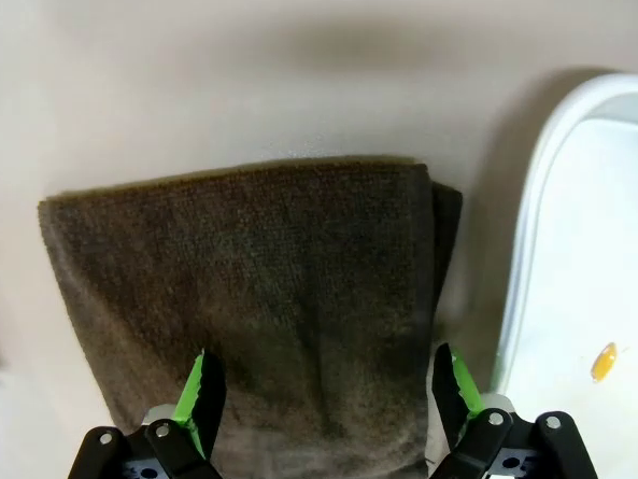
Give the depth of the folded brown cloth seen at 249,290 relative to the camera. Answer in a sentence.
The distance between the lens and the folded brown cloth seen at 249,290 is 5.4 in.

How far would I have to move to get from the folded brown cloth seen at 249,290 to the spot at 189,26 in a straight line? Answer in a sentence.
The direct distance between the folded brown cloth seen at 249,290 and the spot at 189,26 works out to 3.8 in.

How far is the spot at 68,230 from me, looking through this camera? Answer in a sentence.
From where the picture was taken, the spot at 68,230 is about 5.5 in away.

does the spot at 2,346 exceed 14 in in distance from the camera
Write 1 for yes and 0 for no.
0

